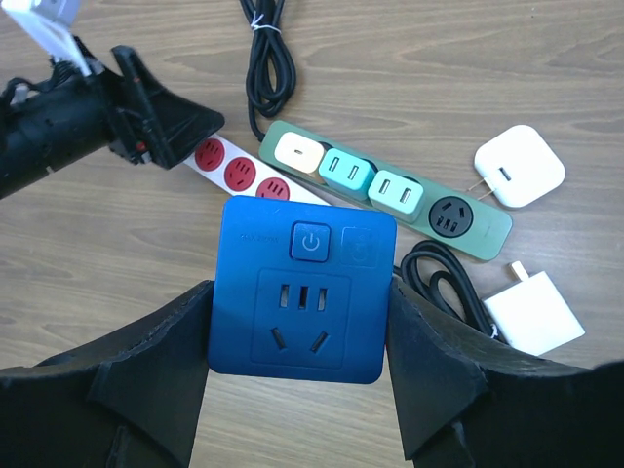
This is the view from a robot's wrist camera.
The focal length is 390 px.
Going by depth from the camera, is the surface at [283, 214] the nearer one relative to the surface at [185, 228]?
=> Yes
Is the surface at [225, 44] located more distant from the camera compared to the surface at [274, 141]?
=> Yes
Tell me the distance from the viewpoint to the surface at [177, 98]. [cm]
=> ~33.0 centimeters
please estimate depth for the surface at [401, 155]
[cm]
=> ~38.3 centimeters
